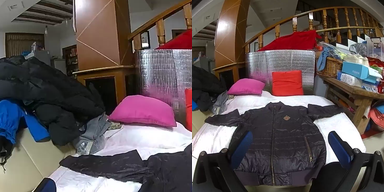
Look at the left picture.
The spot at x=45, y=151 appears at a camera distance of 70.4cm.
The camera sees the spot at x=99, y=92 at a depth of 123.7cm.
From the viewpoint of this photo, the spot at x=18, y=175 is 56.6cm away.
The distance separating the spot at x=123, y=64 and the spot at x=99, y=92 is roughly 28.2cm.
